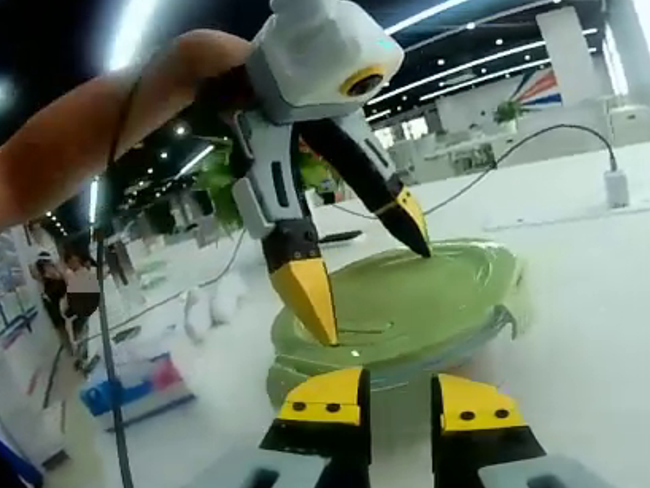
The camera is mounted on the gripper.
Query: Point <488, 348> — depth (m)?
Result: Approximately 0.219 m.
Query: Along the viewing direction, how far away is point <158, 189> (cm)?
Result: I'd estimate 541.8 cm.
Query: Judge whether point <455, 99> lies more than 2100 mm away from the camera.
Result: yes
